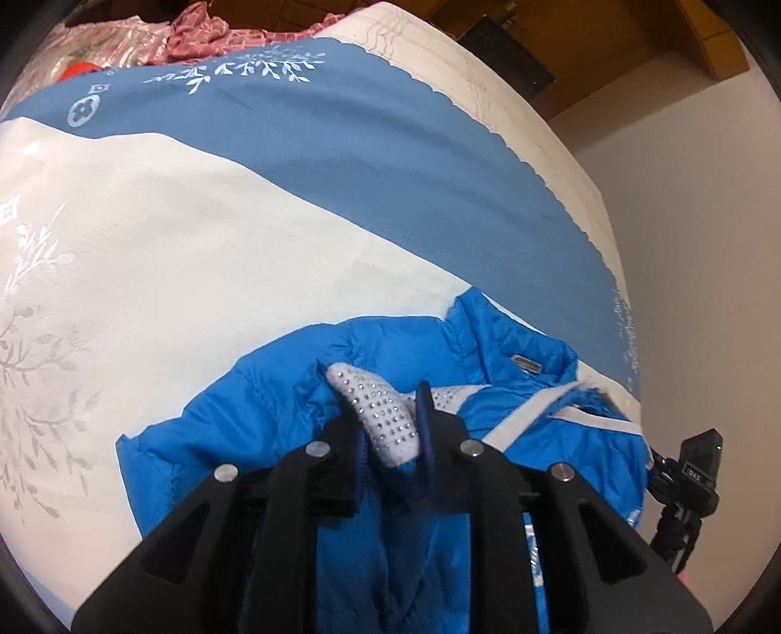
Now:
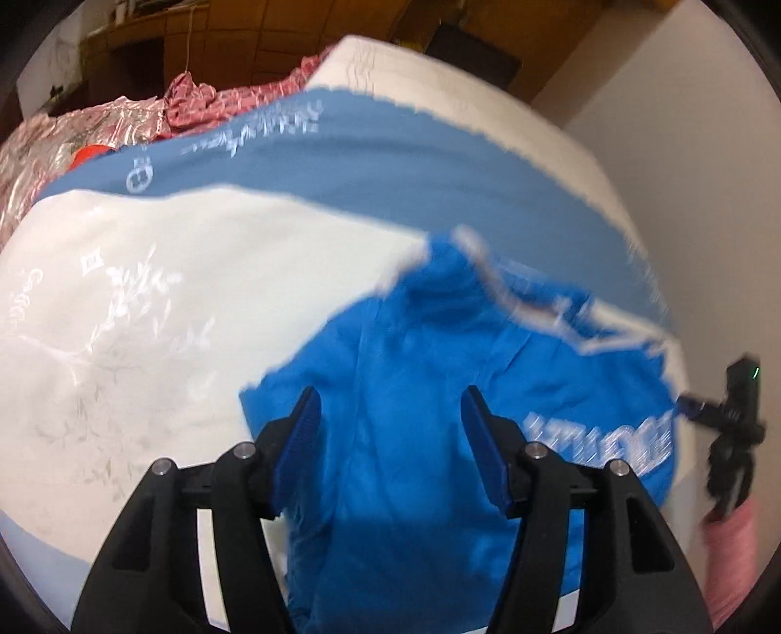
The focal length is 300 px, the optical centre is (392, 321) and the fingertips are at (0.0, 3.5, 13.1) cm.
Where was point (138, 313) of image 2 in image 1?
[25, 297]
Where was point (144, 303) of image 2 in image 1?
[32, 284]
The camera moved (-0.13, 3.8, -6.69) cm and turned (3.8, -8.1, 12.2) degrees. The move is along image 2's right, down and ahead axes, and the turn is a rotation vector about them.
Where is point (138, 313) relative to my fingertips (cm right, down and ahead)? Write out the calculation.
In image 1: (25, 297)
Lens distortion: too large to triangulate
Depth by eye: about 16.1 cm
Right of the camera: about -18.6 cm
Down from the camera: about -0.5 cm
From the fingertips = (right, down, depth) - fingertips = (-18.6, -0.5, 16.1) - (0.0, 3.5, 13.1) = (-18.6, -4.0, 3.0) cm
Would the fingertips close on that exact spot? no
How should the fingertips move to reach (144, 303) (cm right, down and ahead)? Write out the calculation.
In image 1: (32, 284)
Lens distortion: too large to triangulate
Depth by eye: about 16.6 cm
Right of the camera: about -18.4 cm
Down from the camera: about -1.3 cm
From the fingertips = (right, down, depth) - fingertips = (-18.4, -1.3, 16.6) - (0.0, 3.5, 13.1) = (-18.4, -4.8, 3.5) cm
Would the fingertips close on that exact spot? no
